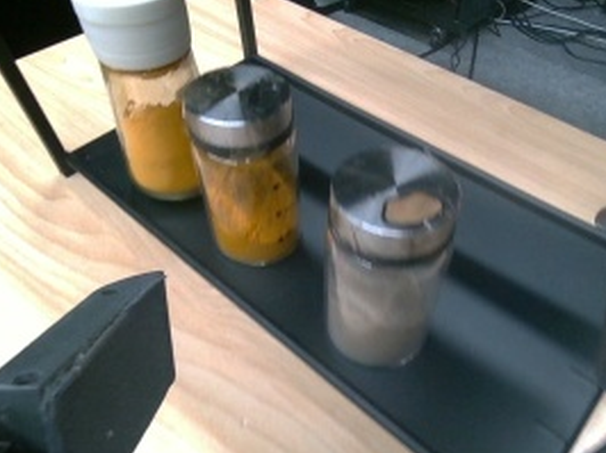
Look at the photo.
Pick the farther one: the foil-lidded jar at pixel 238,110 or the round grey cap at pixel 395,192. foil-lidded jar
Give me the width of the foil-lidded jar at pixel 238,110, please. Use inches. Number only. 2.1
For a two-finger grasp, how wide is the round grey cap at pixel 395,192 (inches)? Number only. 2.1
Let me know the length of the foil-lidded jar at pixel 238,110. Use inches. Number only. 4.7
